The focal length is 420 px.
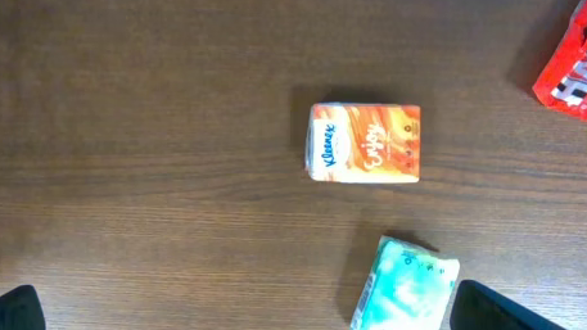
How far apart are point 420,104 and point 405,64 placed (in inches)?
1.27

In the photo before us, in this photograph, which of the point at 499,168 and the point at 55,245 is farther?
the point at 499,168

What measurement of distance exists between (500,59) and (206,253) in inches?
10.52

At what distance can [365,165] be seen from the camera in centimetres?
29.6

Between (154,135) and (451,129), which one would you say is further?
(451,129)

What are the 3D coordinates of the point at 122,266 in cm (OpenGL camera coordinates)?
(-13.0, -7.7, -30.6)

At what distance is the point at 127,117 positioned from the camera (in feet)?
1.004

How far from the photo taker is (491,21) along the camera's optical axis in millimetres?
331

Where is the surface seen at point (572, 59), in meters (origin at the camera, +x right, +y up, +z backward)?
(0.200, 0.076, -0.320)

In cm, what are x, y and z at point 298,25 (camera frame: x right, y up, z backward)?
(0.3, 10.6, -31.8)

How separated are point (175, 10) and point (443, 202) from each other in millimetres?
250

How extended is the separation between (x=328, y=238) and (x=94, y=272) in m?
0.180

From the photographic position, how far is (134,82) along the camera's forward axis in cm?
30.6

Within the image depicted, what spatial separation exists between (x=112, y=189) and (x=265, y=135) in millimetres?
123

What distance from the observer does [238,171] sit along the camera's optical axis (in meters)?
0.314

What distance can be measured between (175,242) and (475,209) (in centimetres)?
22.8

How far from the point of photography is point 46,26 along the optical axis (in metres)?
0.300

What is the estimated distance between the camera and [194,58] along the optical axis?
1.019 ft

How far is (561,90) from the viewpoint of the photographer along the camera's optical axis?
1.059 feet

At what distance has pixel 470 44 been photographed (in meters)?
0.329
